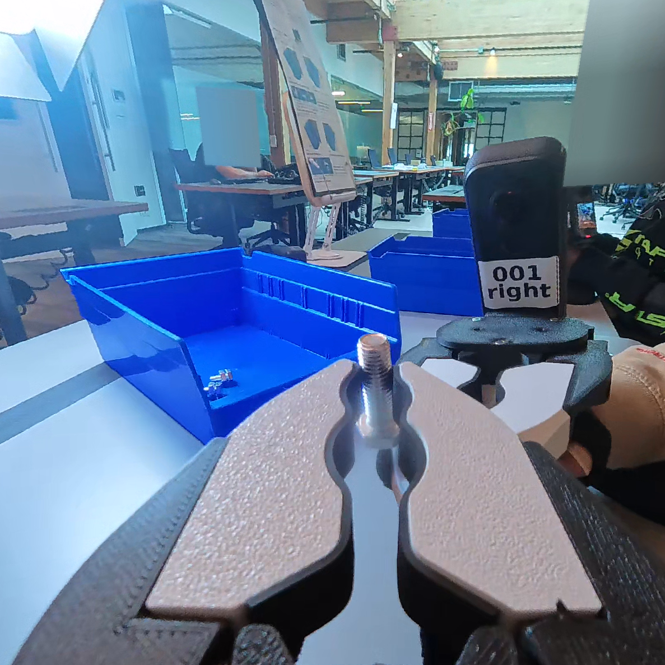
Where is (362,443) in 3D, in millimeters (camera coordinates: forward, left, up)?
(364, -27, -95)

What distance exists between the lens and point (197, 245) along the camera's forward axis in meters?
5.348

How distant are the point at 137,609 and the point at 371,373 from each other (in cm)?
8.8

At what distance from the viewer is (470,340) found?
0.212 meters

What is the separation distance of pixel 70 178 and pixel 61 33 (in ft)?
16.595

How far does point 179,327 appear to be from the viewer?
60.1 centimetres

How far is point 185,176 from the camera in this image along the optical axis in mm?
4109

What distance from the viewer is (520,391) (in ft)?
0.535

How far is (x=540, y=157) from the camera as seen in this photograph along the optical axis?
19.6 cm

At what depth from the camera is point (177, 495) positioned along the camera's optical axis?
3.21 inches

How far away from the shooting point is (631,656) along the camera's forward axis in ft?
0.161

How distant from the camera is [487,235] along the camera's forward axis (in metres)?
0.225

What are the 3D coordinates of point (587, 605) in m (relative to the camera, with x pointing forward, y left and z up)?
(0.056, -0.036, -0.039)

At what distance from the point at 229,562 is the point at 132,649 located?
0.016 metres

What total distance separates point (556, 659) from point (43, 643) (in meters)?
0.067

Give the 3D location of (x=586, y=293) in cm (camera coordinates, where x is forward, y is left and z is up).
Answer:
(86.2, -50.6, 7.3)
